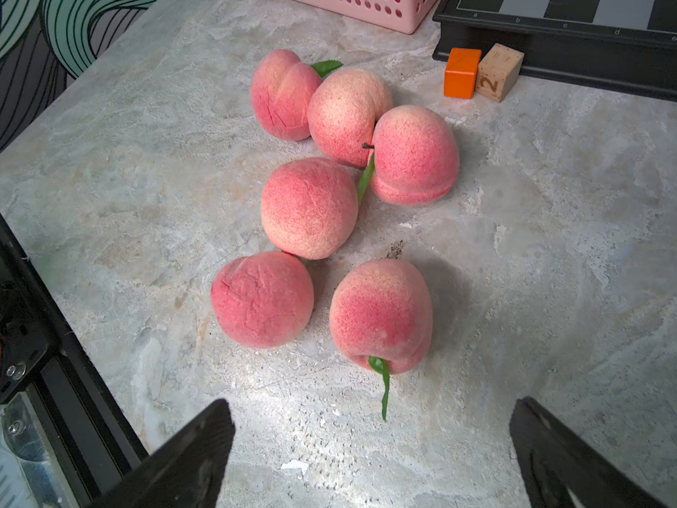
Find the distance between pixel 398,317 and the camera. No need to be exact. Answer: 0.18 m
Identify whichever of pixel 562,429 and pixel 64,356 lies farther from the camera. Answer: pixel 64,356
Compute the depth of pixel 489,338 in camera coordinates. No need to be exact. Answer: 0.21 m
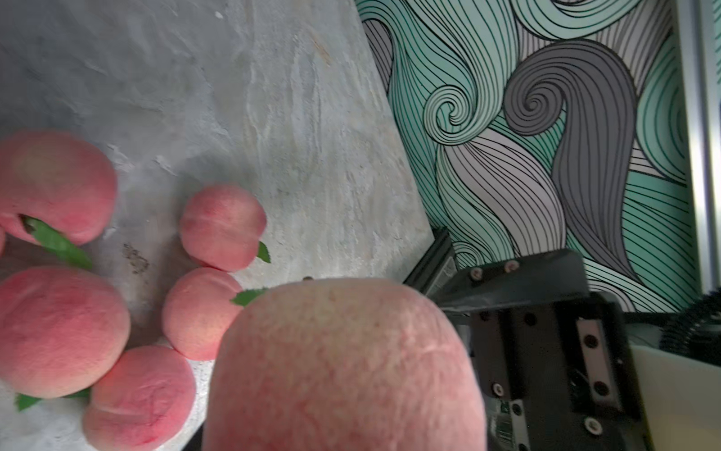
Find the distance between pixel 567,449 and the camera. No need to be exact. Answer: 0.15 m
Identify whichever of pixel 310,23 and pixel 207,253 lies farther from the camera. Answer: pixel 310,23
Compute the depth of pixel 575,191 in camera coordinates. No need to be exact. Answer: 0.60 m
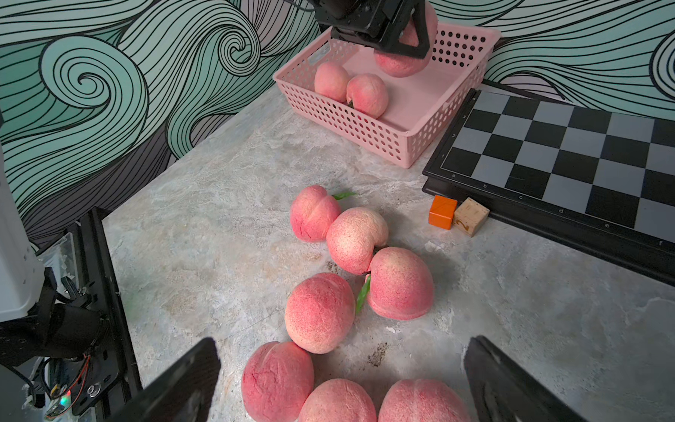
Find the distance between pixel 558,69 and the camera. No need to be exact. Answer: 0.40 m
Identify whichever of pixel 225,42 and pixel 154,224 lies farther from the camera. Answer: pixel 225,42
Compute the depth of pixel 140,44 in camera coordinates. No need to be exact. Answer: 0.50 m
